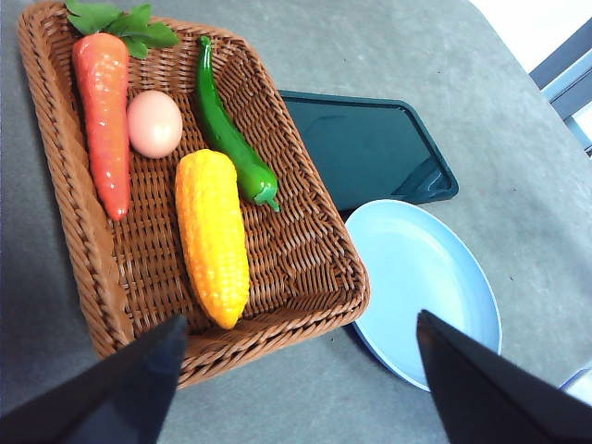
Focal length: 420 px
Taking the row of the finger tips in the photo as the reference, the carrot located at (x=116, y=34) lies above it.
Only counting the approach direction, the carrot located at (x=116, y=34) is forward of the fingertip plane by 10.2 in.
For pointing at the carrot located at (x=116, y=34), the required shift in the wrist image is up.
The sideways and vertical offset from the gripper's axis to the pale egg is 4.6 in to the left and 1.2 in up.
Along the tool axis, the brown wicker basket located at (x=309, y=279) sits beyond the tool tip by 8.1 in.
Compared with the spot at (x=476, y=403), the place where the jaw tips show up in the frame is higher.
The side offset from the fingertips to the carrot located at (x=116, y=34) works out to 5.8 in to the left.
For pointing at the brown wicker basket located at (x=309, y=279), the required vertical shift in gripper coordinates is down.
